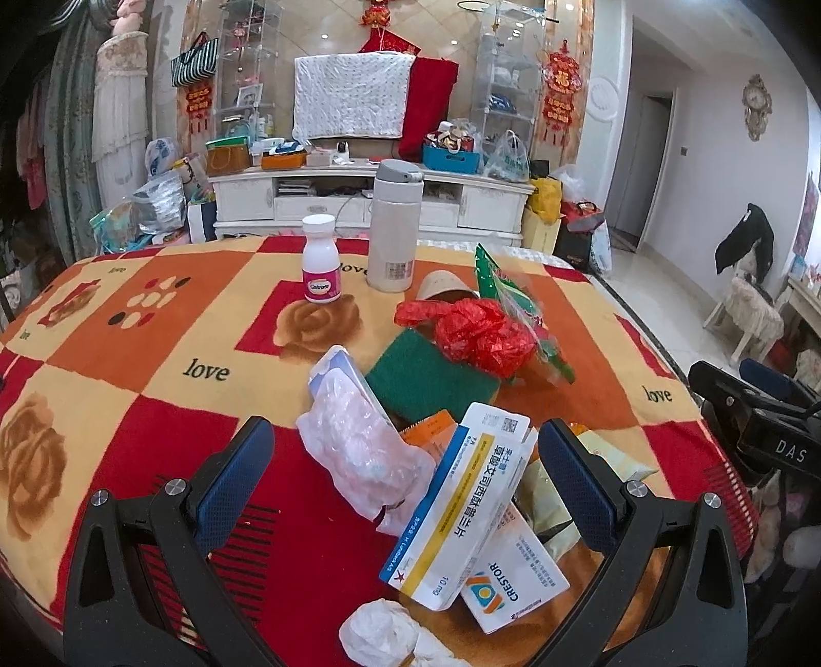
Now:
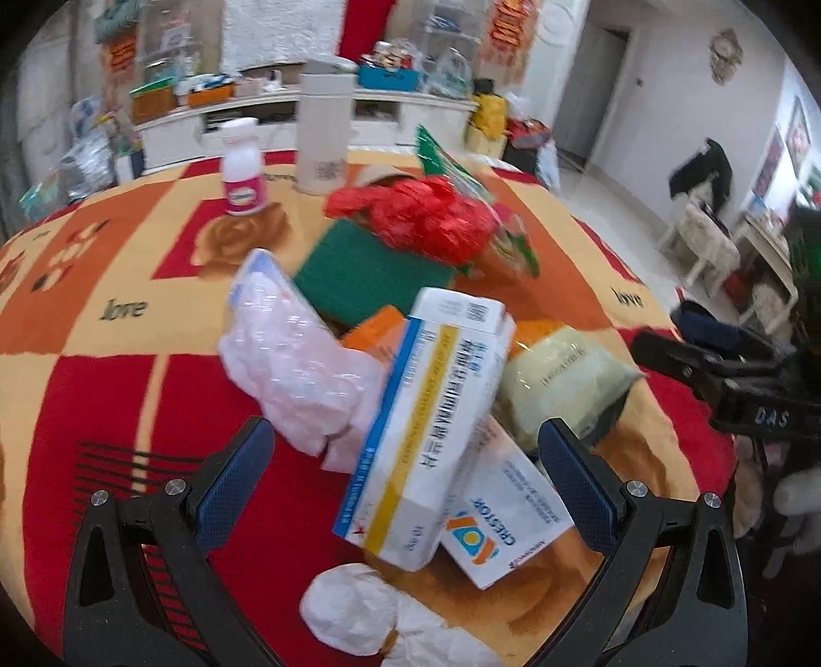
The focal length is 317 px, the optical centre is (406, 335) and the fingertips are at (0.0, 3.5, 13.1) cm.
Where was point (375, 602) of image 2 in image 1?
[402, 630]
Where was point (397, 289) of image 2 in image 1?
[452, 395]
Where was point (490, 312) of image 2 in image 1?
[520, 425]
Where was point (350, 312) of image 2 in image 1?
[411, 410]
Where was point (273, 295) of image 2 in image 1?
[350, 392]
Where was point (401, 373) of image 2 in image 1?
[447, 466]
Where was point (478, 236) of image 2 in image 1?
[519, 357]
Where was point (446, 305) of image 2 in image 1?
[487, 418]
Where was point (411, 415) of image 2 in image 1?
[451, 498]
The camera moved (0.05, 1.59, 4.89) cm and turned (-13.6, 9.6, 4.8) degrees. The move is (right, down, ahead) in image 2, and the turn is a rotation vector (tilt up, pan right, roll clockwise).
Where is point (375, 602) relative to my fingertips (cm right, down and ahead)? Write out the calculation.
In image 1: (402, 630)
Lens distortion: too large to triangulate
Depth ≈ 9.5 cm
Right of the camera ≈ -1.3 cm
Down from the camera ≈ 10.9 cm
From the fingertips = (right, down, depth) - fingertips = (-1.3, 10.9, 9.5) - (0.0, 3.5, 13.1) = (-1.3, 7.4, -3.6) cm
Between the fingers? no
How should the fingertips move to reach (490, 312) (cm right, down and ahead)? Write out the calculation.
In image 1: (520, 425)
Lens distortion: too large to triangulate
Depth ≈ 14.0 cm
Right of the camera = (x - centre x) * depth / focal length = (490 - 406) * 14.0 / 317 = 3.7 cm
Down from the camera = (y - centre y) * depth / focal length = (312 - 335) * 14.0 / 317 = -1.0 cm
From the fingertips = (right, down, depth) - fingertips = (3.7, -1.0, 14.0) - (0.0, 3.5, 13.1) = (3.7, -4.5, 0.9) cm
Between the fingers? no
